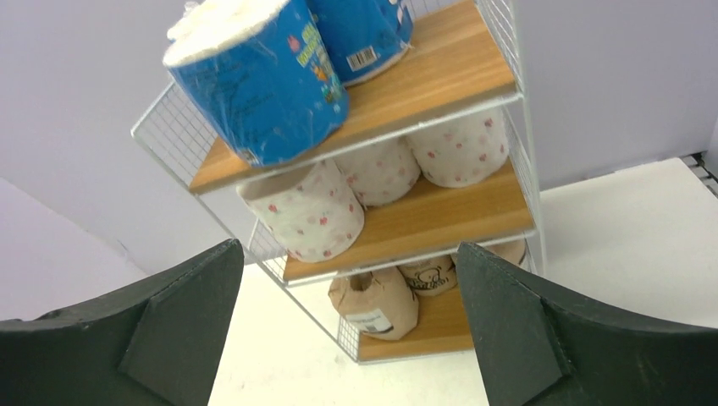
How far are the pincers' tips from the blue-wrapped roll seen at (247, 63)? 0.160 meters
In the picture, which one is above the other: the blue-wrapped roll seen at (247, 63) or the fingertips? the blue-wrapped roll seen at (247, 63)
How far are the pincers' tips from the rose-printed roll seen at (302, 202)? 0.237 meters
